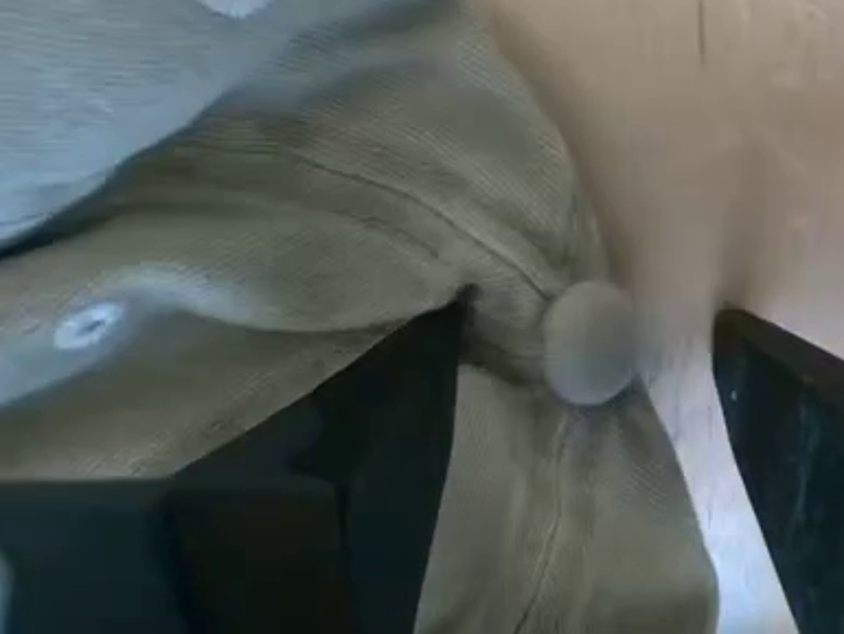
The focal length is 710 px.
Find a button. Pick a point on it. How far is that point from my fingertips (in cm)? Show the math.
Where the fingertips would meet: at (592, 360), depth: about 10.9 cm
Button: at (590, 338), depth: about 9.5 cm
Ahead = object depth - fingertip depth = 9.5 - 10.9 = -1.4 cm
Right of the fingertips: about -0.2 cm
Down from the fingertips: about -0.5 cm
Total distance = sqrt(ahead^2 + right^2 + down^2) = sqrt((-1.4)^2 + (-0.2)^2 + (-0.5)^2) = 1.5 cm
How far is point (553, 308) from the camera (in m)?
0.093
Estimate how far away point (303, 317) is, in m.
0.089
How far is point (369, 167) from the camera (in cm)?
8.7
